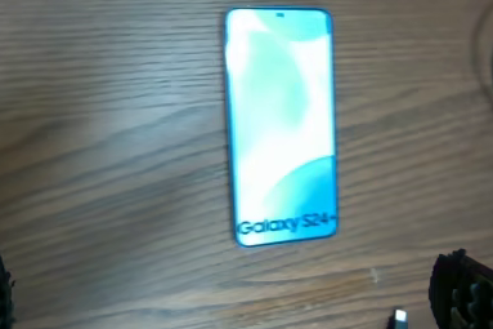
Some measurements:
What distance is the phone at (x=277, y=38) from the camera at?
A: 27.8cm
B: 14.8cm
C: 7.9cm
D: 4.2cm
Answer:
A
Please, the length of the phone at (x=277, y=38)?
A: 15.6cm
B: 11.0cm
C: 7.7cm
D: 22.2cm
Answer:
A
